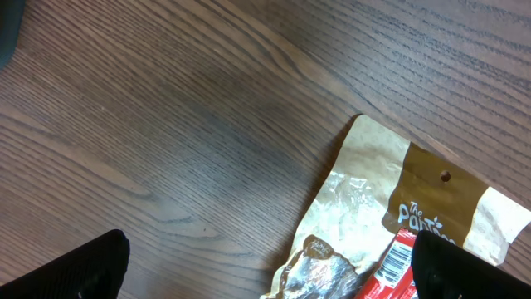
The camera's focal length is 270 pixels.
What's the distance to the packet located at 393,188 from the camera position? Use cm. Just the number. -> 18.6
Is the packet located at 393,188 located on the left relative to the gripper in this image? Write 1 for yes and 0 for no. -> 0
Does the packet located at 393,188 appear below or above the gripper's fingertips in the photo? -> above
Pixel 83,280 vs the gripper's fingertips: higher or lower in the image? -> lower
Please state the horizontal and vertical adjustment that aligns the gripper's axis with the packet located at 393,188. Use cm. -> right by 8.9; down by 3.3
